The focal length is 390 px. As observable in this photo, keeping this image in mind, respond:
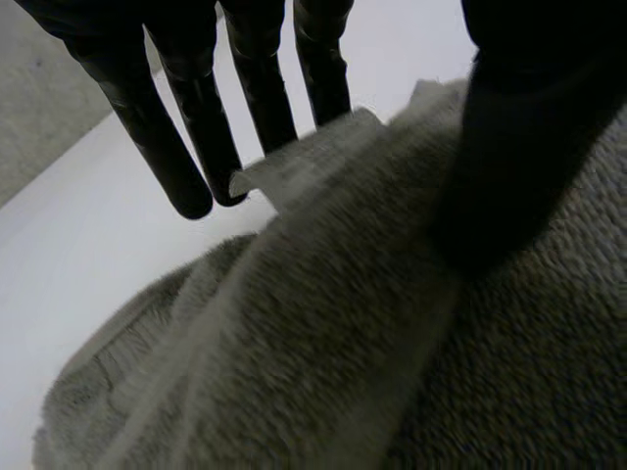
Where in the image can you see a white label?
(295, 166)

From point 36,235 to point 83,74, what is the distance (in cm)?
25.4

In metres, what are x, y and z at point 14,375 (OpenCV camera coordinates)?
(-0.232, 0.106, 0.295)

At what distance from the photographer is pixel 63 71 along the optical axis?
52.1cm

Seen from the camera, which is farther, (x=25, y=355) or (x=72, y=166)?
(x=72, y=166)

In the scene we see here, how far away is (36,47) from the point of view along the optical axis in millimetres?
496

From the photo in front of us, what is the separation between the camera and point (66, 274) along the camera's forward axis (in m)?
0.35

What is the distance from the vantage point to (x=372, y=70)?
363 mm

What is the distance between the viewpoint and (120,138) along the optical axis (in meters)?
0.49

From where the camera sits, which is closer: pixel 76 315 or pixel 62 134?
pixel 76 315

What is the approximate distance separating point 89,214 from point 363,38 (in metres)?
0.34

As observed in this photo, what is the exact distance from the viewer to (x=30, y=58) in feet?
1.63

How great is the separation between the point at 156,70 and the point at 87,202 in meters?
0.27

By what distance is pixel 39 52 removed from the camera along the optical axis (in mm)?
500

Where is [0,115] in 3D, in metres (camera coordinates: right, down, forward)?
(-0.413, -0.162, 0.502)

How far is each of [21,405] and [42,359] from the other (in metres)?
0.03

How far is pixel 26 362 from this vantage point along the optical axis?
29.8cm

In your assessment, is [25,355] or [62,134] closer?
[25,355]
